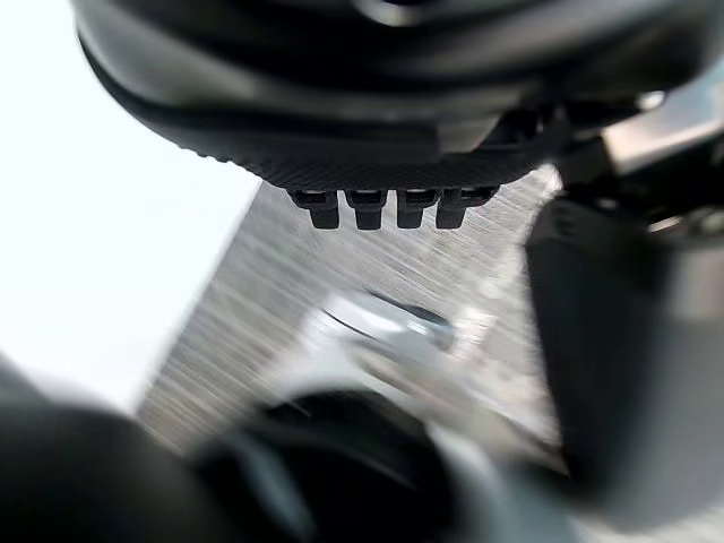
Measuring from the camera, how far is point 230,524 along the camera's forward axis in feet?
0.406

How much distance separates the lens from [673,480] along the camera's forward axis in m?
0.063

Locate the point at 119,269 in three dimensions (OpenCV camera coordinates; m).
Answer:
(-0.352, -0.026, 0.452)

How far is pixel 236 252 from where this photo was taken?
0.626 metres

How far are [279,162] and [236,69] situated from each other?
0.021m

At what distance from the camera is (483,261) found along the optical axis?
23.03 inches

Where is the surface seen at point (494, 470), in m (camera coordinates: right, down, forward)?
(0.030, 0.048, 0.088)

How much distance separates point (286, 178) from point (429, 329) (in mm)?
542

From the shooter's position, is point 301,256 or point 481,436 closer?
point 481,436

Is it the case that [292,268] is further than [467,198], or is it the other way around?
[292,268]

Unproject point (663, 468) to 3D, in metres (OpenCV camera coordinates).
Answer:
(0.054, 0.034, 0.063)

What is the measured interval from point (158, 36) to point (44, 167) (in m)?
0.387

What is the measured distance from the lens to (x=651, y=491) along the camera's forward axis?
0.211ft

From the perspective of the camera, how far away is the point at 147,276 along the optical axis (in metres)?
0.509

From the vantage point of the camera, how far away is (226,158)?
64 millimetres

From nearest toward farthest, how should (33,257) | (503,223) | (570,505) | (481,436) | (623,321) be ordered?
1. (623,321)
2. (570,505)
3. (481,436)
4. (33,257)
5. (503,223)

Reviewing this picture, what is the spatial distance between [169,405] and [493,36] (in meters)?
0.779

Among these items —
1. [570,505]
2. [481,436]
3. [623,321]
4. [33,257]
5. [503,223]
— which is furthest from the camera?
[503,223]

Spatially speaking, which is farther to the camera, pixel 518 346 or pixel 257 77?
pixel 518 346

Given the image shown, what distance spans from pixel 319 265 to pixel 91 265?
1.042 ft

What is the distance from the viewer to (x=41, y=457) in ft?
0.347

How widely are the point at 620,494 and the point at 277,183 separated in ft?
0.319

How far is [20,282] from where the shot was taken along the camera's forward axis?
34.2 cm
